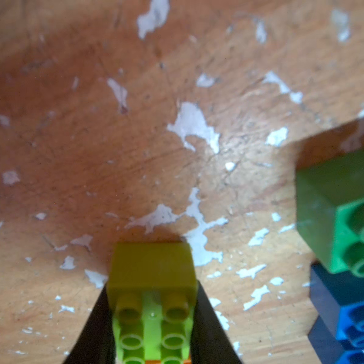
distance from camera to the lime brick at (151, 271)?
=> Approximately 74 mm
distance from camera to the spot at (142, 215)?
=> Approximately 77 mm
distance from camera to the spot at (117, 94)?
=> Approximately 53 mm
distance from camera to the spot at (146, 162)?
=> Approximately 66 mm
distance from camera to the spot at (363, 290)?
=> Approximately 97 mm
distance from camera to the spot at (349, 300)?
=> Approximately 96 mm
